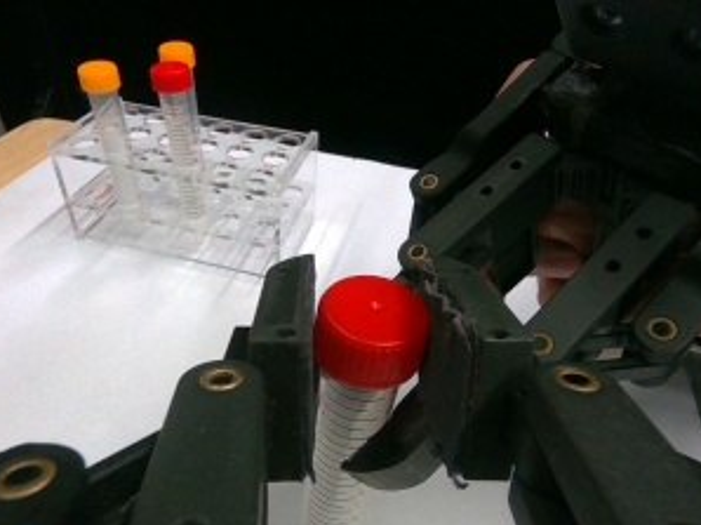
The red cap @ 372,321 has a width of 2 centimeters.
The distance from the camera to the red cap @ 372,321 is 9 centimeters.
